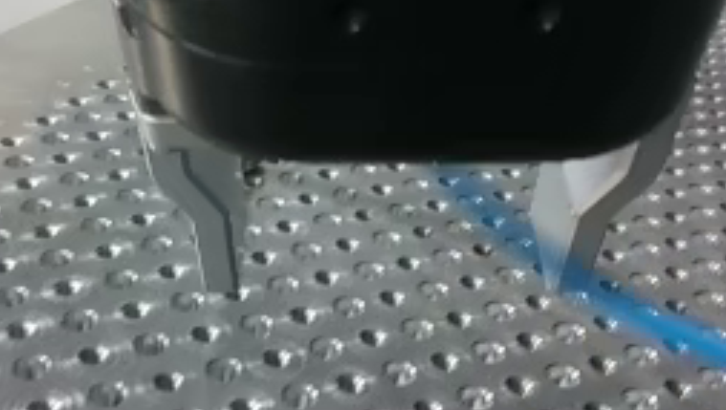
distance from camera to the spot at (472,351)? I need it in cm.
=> approximately 23 centimetres
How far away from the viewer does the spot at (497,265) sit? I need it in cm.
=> approximately 27 centimetres
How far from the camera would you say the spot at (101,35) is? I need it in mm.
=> approximately 384 millimetres
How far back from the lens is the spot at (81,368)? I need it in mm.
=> approximately 204 millimetres
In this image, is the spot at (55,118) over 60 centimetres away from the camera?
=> no
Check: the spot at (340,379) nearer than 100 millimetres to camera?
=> no
